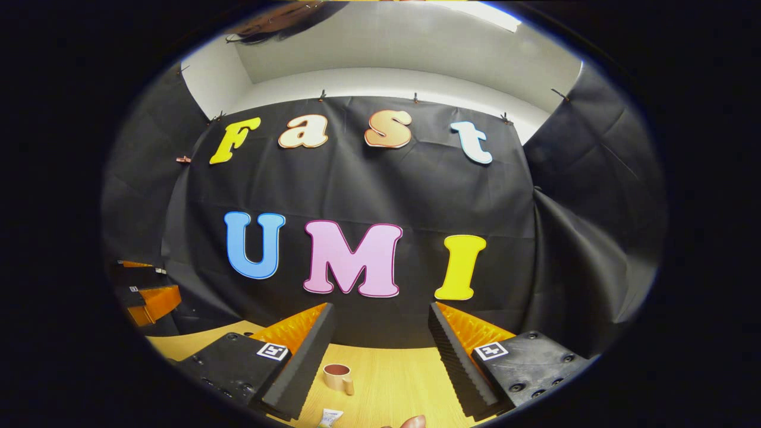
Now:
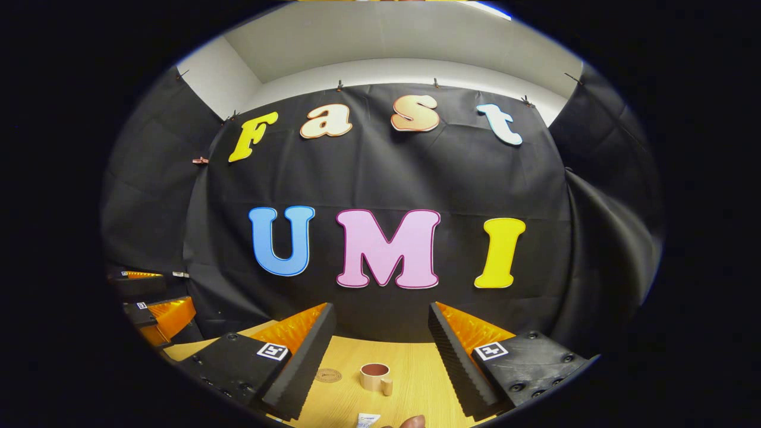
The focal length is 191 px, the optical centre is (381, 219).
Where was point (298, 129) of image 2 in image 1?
[277, 137]
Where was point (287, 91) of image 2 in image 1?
[274, 95]
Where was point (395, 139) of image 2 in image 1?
[367, 154]
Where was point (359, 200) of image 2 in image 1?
[327, 211]
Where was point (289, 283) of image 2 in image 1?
[259, 285]
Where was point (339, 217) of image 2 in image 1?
[307, 227]
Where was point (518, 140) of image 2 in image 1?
[488, 159]
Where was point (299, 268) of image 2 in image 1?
[268, 272]
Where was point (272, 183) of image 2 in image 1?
[248, 189]
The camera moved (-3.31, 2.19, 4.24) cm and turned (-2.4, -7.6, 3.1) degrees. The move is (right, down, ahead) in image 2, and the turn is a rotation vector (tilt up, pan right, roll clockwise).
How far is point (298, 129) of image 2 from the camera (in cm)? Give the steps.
Same point in image 1: (277, 137)
Lens distortion: too large to triangulate
Estimated depth ≈ 71.8 cm
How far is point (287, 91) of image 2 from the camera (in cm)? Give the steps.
Same point in image 1: (274, 95)
Lens distortion: too large to triangulate
Estimated depth ≈ 82.4 cm
